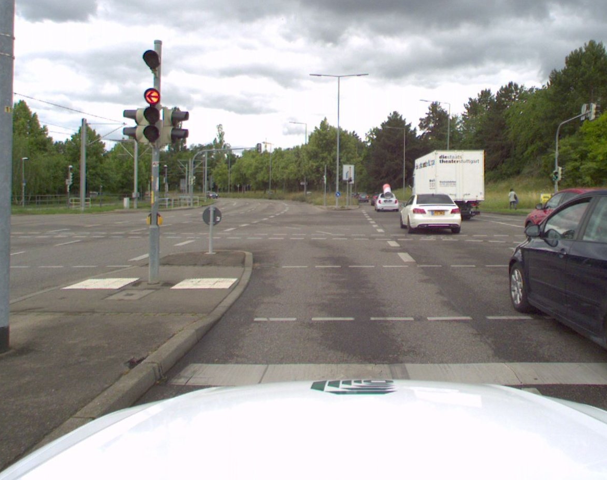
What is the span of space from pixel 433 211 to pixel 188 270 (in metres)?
9.79

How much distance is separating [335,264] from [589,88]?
53.0m

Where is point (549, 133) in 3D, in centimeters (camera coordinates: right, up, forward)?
(2670, 1128, 5164)

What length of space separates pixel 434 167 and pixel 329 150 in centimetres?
3747

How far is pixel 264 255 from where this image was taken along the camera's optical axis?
11.9 metres

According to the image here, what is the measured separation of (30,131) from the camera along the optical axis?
64586 millimetres

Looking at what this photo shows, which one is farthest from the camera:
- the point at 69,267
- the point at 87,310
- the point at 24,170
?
the point at 24,170

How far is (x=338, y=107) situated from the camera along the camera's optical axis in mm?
41861

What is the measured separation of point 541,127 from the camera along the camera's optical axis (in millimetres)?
57246

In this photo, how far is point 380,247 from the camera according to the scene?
1351cm

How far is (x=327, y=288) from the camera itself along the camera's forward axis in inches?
314

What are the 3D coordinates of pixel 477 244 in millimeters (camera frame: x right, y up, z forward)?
(4927, -122, 13864)

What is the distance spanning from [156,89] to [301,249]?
6.02 metres

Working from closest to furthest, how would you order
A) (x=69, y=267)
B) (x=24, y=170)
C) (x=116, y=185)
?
(x=69, y=267) < (x=24, y=170) < (x=116, y=185)

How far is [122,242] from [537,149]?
6079cm

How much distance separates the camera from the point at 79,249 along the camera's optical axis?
14.4 metres

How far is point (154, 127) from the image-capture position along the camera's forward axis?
316 inches

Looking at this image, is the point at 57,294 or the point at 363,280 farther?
the point at 363,280

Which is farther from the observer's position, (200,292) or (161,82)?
(161,82)

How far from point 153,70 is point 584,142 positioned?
162 feet

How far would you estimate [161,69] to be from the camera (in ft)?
26.9

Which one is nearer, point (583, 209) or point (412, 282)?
point (583, 209)

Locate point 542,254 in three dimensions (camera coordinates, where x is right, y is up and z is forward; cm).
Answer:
(263, -16, 537)
